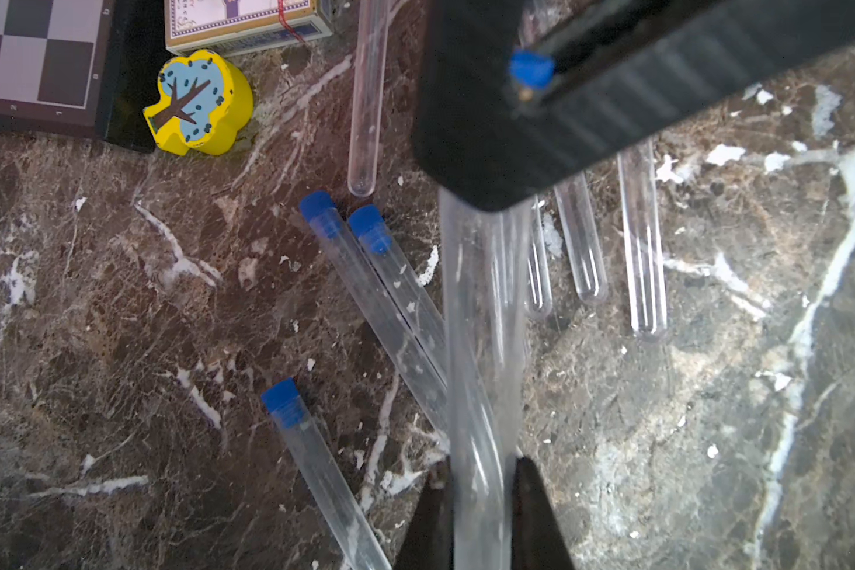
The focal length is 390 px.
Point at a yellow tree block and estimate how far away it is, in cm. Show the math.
Position in the image: (198, 117)
Edges: (158, 88), (245, 125)
Span in pixels = √((245 − 158)² + (125 − 88)²) = 95 px
Real span ≈ 4.9 cm
Distance = focal length × real span ÷ span in pixels = 390 × 4.9 ÷ 95 = 20.1 cm
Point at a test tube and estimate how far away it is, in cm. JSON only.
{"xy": [365, 558], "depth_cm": 19.5}
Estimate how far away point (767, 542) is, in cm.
16.4
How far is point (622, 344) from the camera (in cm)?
17.8
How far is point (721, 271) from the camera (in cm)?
17.2
